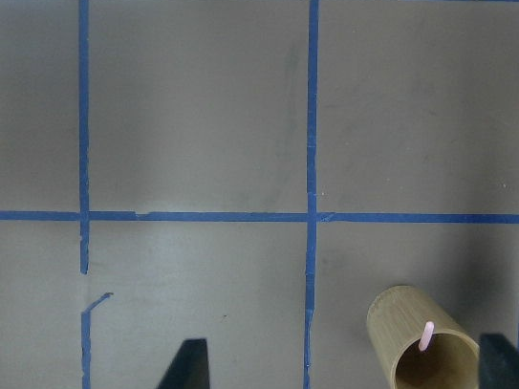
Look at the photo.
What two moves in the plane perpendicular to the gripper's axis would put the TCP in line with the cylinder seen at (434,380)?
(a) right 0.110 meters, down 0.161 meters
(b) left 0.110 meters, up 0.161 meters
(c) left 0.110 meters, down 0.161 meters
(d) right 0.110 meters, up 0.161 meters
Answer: a
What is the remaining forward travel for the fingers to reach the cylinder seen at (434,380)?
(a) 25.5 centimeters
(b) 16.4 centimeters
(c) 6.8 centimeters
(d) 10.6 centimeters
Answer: a
